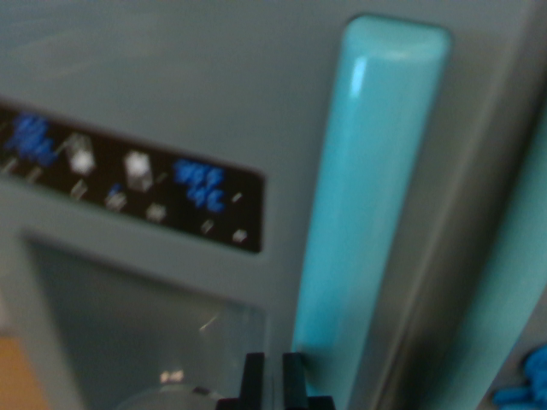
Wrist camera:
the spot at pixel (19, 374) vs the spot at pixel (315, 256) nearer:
The spot at pixel (315, 256)
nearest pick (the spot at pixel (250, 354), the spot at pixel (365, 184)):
The spot at pixel (365, 184)
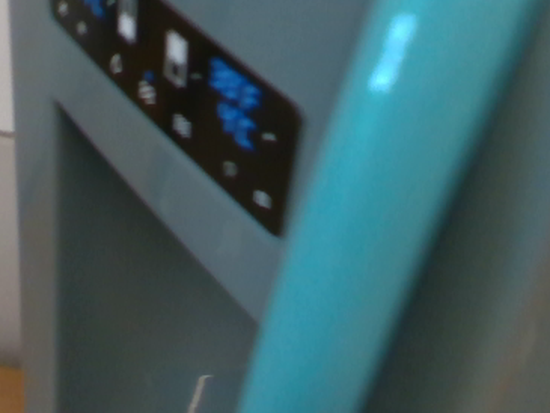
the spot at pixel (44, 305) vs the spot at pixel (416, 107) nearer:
The spot at pixel (416, 107)
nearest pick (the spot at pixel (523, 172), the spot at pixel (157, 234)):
The spot at pixel (523, 172)
